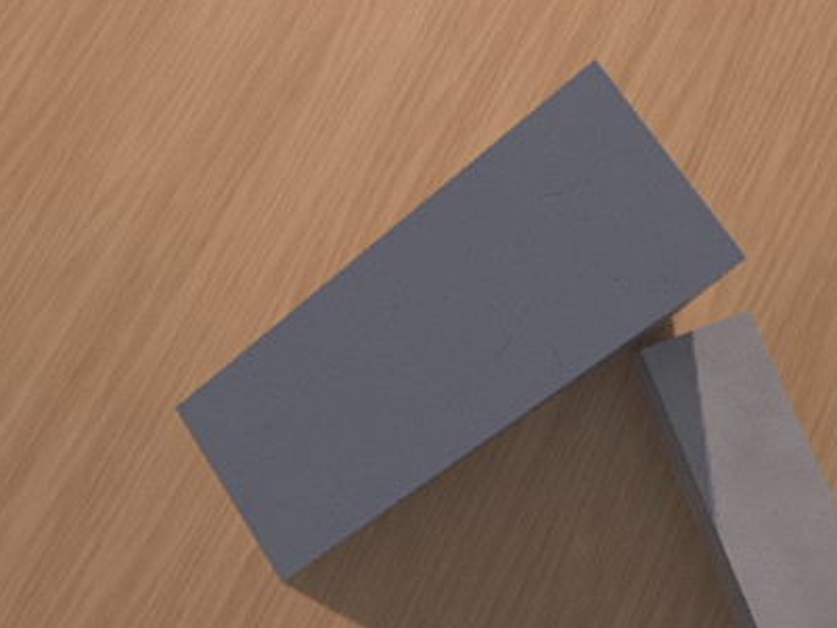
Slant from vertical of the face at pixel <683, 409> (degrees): 90 deg
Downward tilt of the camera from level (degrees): 79 deg
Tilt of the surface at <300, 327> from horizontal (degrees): 27 deg
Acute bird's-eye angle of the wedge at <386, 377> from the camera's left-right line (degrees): 34 deg
